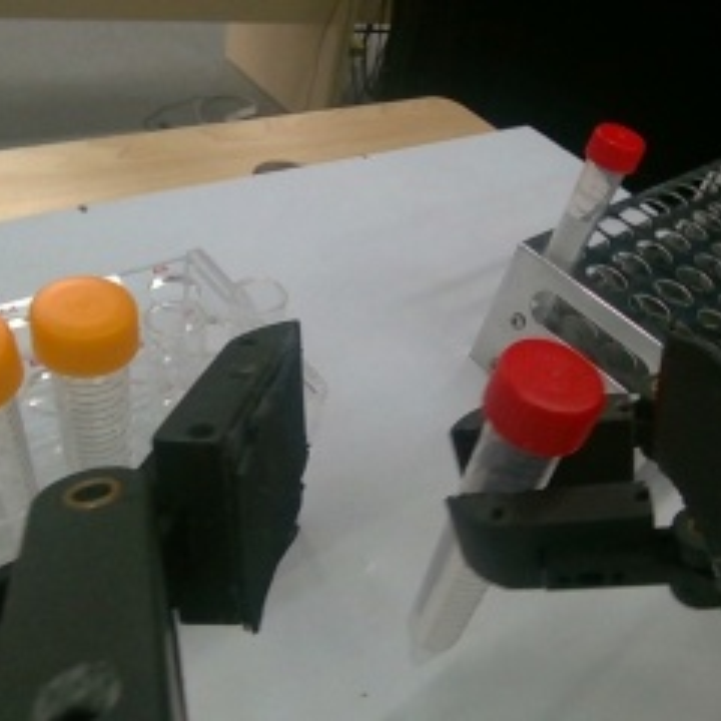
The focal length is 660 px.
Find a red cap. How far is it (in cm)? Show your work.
Location: (545, 392)
Edges: (493, 372), (593, 421)
Span in pixels = √((593 − 493)² + (421 − 372)²) = 111 px
True span ≈ 2.0 cm
Distance from the camera = focal length × true span / span in pixels = 660 × 2.0 / 111 = 11.9 cm
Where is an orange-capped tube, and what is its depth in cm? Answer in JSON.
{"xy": [85, 316], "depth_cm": 13.3}
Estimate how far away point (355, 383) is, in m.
0.311
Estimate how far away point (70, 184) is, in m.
0.396
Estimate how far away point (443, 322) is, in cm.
36.0
